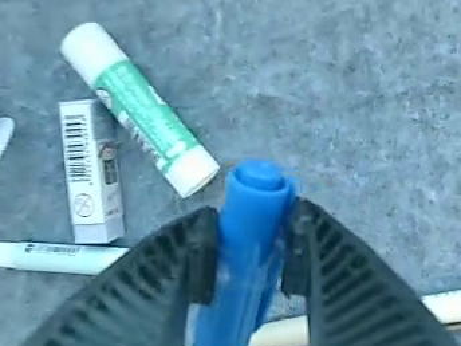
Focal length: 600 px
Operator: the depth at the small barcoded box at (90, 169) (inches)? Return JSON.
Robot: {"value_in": 9.9}
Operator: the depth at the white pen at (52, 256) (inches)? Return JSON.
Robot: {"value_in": 10.5}
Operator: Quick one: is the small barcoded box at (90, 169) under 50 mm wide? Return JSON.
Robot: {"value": true}
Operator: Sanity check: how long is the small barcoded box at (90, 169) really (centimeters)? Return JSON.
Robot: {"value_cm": 6.0}
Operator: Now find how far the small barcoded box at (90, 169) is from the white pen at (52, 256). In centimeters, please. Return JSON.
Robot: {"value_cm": 4.8}
